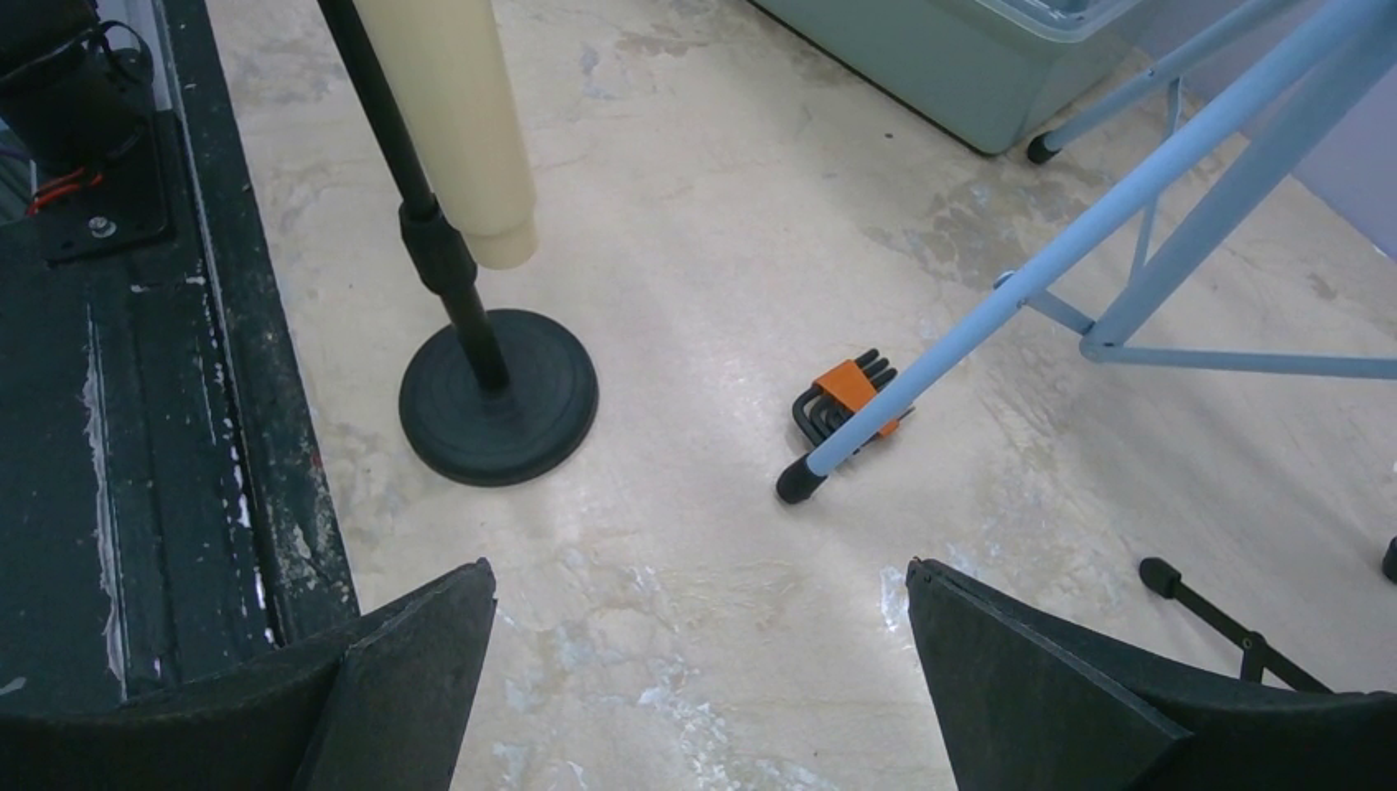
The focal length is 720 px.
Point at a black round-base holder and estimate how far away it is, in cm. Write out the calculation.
Position in the image: (491, 437)
Endpoints: (406, 432), (592, 366)
Apparent size = sqrt((592 - 406)^2 + (432 - 366)^2) = 197 px
True size ≈ 10.7 cm
Distance = focal length * true size / apparent size = 720 * 10.7 / 197 = 39.1 cm
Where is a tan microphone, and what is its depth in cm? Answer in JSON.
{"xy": [434, 37], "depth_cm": 18.6}
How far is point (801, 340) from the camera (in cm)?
44.0
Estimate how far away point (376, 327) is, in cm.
43.2
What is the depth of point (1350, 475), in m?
0.413
